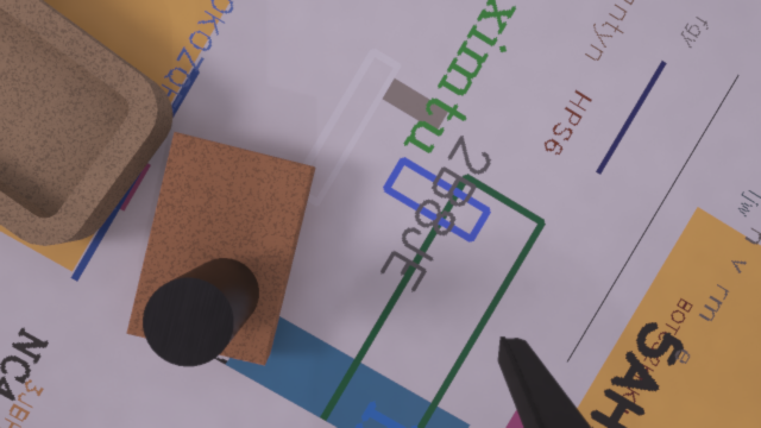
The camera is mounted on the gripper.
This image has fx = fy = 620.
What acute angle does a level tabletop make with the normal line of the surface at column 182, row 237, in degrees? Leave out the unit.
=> 90
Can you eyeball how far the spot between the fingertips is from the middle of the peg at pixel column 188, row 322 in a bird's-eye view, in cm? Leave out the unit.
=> 1.9
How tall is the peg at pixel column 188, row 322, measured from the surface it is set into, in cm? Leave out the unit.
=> 4.2
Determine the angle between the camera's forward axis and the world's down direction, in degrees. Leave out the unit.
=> 4
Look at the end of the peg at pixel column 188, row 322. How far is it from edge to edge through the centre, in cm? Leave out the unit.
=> 2.2
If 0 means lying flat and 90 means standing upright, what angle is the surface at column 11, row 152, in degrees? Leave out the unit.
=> 0
